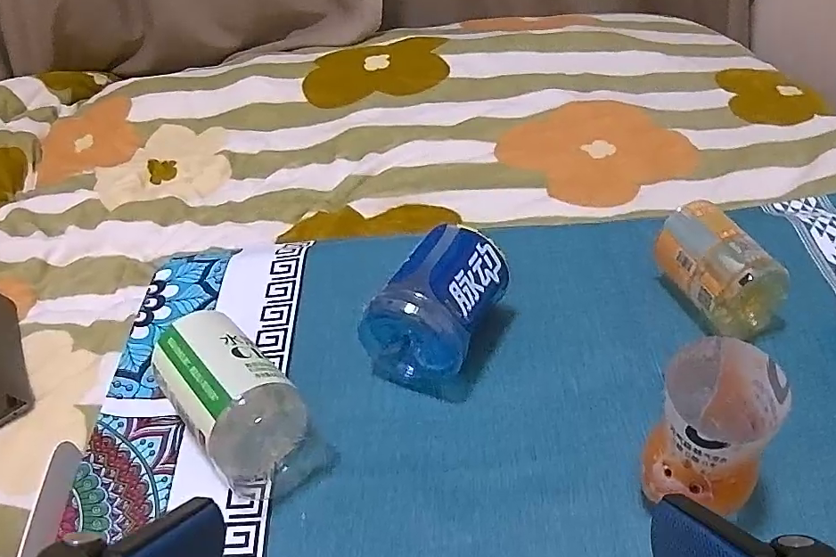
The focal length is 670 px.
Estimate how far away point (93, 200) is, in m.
0.932
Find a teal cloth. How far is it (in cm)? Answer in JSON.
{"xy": [478, 492], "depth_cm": 34.5}
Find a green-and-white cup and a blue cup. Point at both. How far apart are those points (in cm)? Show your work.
Green-and-white cup: at (233, 388), depth ≈ 32.7 cm
Blue cup: at (437, 298), depth ≈ 36.3 cm
Offset in the image plane ≈ 11.4 cm
Depth offset = 36.3 - 32.7 = 3.6 cm
Distance = √(offset in the image plane² + depth offset²) = √(11.4² + 3.6²) = 12.0 cm
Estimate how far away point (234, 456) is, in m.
0.330
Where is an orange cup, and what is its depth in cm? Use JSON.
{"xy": [712, 423], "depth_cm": 26.2}
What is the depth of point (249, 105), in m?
1.082
